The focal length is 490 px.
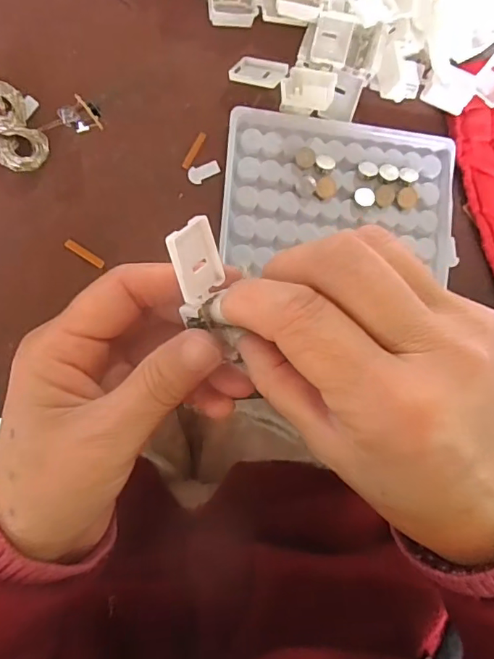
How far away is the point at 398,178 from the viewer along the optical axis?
0.897 feet

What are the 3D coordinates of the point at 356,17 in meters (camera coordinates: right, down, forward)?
(0.058, -0.168, 0.265)

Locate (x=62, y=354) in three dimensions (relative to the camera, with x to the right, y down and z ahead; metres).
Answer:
(-0.067, 0.009, 0.181)

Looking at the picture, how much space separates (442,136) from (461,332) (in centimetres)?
18.5

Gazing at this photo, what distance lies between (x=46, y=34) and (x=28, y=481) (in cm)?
22.7

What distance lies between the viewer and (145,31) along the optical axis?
0.870 feet

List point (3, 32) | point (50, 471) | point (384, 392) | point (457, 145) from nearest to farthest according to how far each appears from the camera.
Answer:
point (384, 392) < point (50, 471) < point (3, 32) < point (457, 145)

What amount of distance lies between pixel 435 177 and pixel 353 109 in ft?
0.202

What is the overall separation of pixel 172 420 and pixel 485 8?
0.347 meters

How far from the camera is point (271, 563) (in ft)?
1.091

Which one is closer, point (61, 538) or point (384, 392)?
point (384, 392)

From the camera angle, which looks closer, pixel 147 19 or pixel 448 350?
pixel 448 350

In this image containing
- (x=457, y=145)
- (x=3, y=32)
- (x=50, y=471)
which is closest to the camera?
(x=50, y=471)

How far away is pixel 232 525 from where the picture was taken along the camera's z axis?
1.174 ft

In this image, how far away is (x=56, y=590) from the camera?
192 millimetres

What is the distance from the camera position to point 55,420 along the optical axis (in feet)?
0.581

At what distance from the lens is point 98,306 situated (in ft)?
0.608

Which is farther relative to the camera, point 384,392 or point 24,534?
point 24,534

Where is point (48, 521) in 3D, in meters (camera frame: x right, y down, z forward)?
(-0.070, 0.068, 0.175)

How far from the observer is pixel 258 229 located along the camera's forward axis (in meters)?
0.267

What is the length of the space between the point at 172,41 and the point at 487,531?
273mm

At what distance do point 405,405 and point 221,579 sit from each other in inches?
9.92

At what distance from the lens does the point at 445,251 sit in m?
0.283
